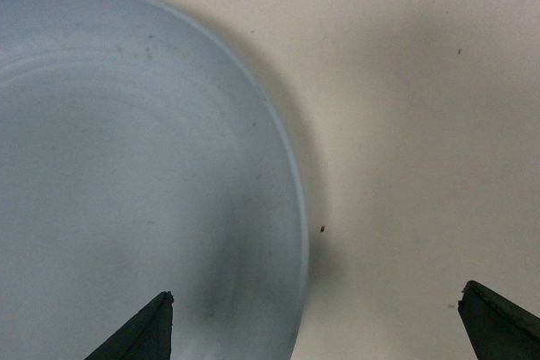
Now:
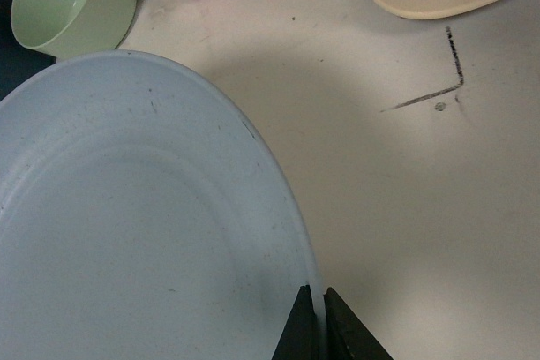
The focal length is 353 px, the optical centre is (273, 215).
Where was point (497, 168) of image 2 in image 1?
[17, 165]
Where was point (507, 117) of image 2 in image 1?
[33, 117]
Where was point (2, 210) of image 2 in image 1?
out of view
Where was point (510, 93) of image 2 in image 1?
[37, 95]
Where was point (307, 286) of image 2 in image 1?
on the gripper
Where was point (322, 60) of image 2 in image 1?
out of view
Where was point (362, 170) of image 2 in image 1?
out of view
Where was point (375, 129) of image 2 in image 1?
out of view
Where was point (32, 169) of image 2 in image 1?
out of view
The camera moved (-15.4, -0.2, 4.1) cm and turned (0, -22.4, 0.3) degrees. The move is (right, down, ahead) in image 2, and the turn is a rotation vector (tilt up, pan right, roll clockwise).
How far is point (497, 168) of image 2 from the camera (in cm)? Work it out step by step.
Same point in image 1: (17, 165)
Lens distortion: small
With the camera's turn undone = (17, 165) rotated by (0, 22.4, -0.3) degrees = (188, 174)
Parallax in x = 188 - 497 = -309 px
Pixels from centre = 188 - 273 = -85 px
Depth = (focal length · move right - pixels from centre · move ahead) / parallax = (353 · (-15.4) - (-85) · 4.1) / (-309) = (-5436.2 - (-348.5)) / (-309) = -5087.7 / (-309) = 16.5 cm
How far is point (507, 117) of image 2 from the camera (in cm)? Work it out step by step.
Same point in image 1: (33, 117)
Lens distortion: small
With the camera's turn undone = (33, 117) rotated by (0, 22.4, -0.3) degrees = (199, 133)
Parallax in x = 199 - 507 = -308 px
Pixels from centre = 199 - 273 = -74 px
Depth = (focal length · move right - pixels from centre · move ahead) / parallax = (353 · (-15.4) - (-74) · 4.1) / (-308) = (-5436.2 - (-303.4)) / (-308) = -5132.8 / (-308) = 16.7 cm
